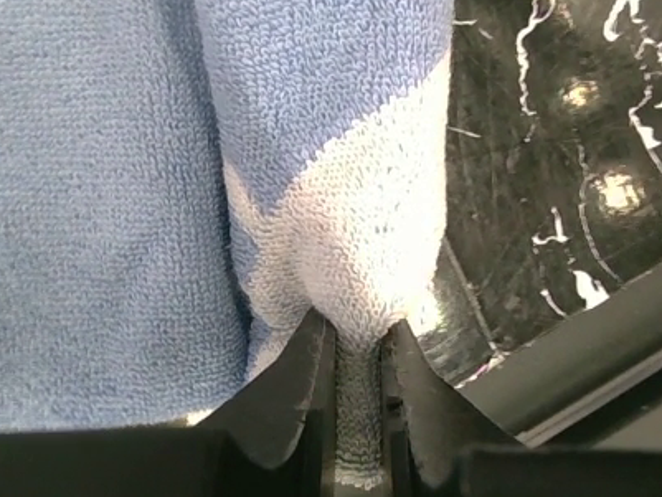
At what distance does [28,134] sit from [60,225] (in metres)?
0.022

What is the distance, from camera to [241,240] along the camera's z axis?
14.9cm

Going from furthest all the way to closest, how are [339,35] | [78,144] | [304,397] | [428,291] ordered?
[428,291], [78,144], [339,35], [304,397]

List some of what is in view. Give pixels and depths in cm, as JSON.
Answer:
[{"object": "light blue towel", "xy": [319, 94], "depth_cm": 13.0}]

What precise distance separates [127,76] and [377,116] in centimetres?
6.1

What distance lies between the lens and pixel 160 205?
156mm

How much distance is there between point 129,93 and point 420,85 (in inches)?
2.68

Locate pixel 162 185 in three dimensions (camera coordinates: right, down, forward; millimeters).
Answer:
(-40, -15, 155)

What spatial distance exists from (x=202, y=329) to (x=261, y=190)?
42 mm

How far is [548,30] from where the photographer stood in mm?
165

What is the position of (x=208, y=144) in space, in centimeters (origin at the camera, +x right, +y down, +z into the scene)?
(-2.9, -2.5, 15.5)

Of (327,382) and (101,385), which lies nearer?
(327,382)

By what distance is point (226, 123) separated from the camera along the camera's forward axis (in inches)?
5.53

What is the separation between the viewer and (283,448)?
72 millimetres

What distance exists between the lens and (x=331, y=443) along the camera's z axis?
0.368ft

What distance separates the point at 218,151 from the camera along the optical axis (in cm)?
15.5

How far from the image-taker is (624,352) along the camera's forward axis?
19.8 centimetres

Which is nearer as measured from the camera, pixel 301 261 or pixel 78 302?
pixel 301 261
